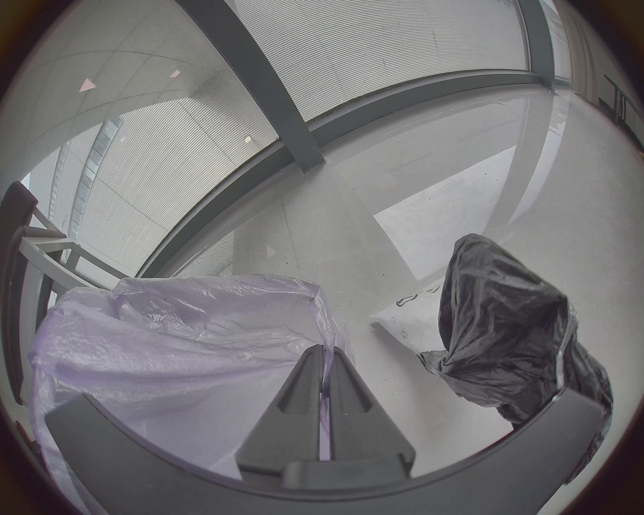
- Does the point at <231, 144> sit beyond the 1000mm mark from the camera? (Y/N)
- N
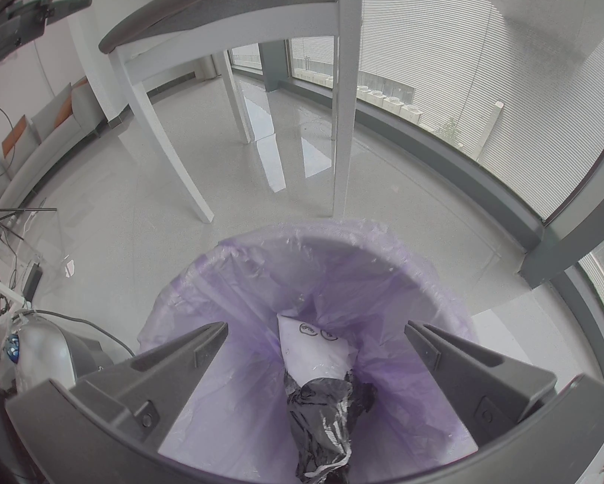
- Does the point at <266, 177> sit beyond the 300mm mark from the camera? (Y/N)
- Y
